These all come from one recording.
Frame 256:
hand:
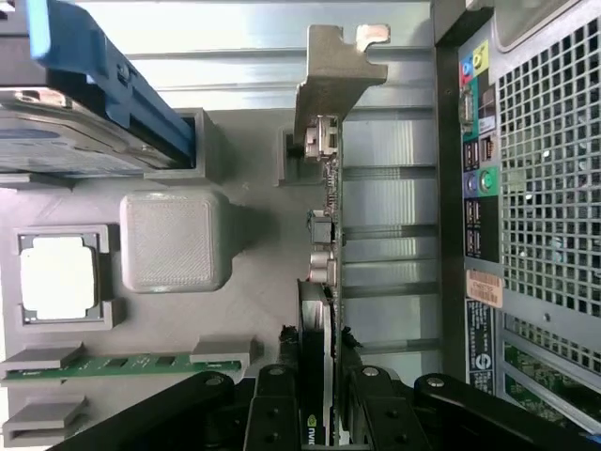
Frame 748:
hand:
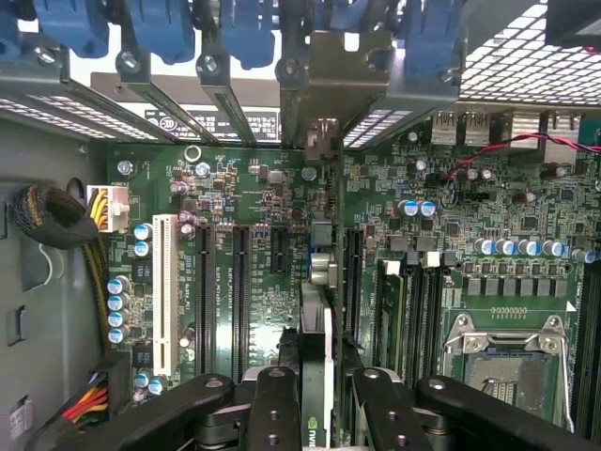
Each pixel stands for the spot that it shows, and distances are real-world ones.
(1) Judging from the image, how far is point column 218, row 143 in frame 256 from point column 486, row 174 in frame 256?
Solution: About 16.4 cm, straight-line.
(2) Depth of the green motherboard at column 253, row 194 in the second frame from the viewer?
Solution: 20.6 cm from the camera.
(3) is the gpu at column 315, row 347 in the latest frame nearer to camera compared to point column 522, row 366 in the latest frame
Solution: Yes.
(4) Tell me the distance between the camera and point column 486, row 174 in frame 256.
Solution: Maybe 21.0 cm.
